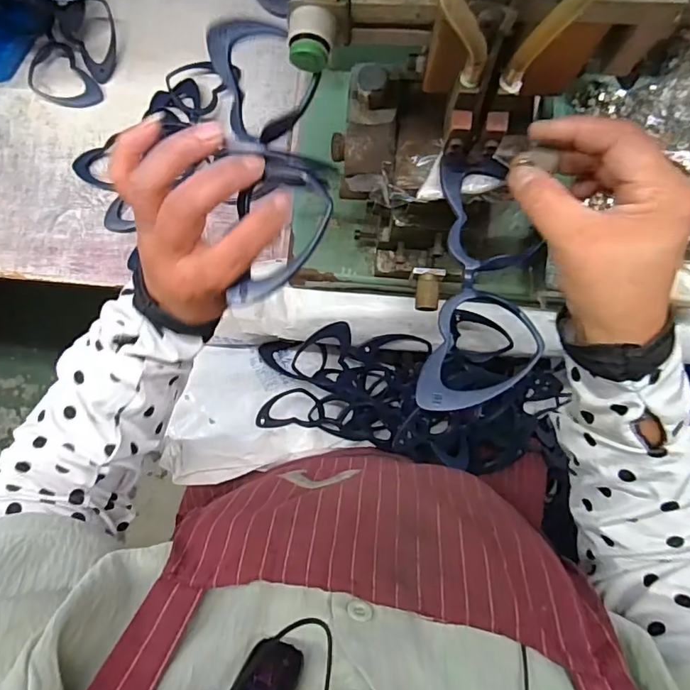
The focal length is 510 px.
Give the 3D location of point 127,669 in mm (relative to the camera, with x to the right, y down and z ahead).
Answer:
(-93, 137, 211)

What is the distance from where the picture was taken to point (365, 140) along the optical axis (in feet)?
1.015

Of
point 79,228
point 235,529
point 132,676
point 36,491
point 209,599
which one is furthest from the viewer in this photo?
point 79,228

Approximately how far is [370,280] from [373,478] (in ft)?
0.584

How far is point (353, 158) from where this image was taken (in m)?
0.312

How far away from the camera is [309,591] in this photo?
0.855 ft

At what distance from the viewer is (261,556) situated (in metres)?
0.268

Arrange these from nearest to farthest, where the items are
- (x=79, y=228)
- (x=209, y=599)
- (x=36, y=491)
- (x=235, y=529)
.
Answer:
(x=209, y=599), (x=235, y=529), (x=36, y=491), (x=79, y=228)

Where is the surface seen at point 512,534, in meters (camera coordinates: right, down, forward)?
(0.099, 0.113, 0.317)

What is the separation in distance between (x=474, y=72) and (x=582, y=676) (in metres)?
0.280

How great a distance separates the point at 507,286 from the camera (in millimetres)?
449

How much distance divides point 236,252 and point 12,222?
0.391m

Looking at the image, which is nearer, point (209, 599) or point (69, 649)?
point (69, 649)

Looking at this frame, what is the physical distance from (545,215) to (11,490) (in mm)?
357

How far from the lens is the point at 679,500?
0.304 meters

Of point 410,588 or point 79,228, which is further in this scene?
point 79,228

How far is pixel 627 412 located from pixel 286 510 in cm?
19.5

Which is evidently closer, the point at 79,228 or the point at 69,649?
the point at 69,649

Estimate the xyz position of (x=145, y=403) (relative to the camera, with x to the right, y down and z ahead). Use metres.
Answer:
(-0.133, 0.038, 0.328)

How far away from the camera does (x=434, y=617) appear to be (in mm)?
259

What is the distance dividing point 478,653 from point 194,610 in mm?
136

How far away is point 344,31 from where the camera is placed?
0.240 meters

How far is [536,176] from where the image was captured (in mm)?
272
